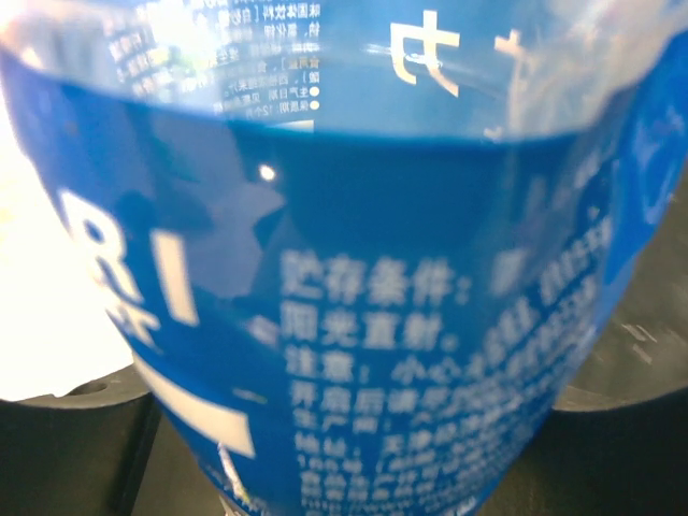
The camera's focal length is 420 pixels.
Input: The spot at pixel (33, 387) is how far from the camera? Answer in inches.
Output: approx. 9.2 in
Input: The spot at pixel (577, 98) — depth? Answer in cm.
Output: approx. 23.3 cm
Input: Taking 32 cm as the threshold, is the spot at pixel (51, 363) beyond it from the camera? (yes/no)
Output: no
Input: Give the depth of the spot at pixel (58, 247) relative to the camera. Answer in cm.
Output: approx. 22.6 cm
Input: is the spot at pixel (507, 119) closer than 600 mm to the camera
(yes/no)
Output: yes
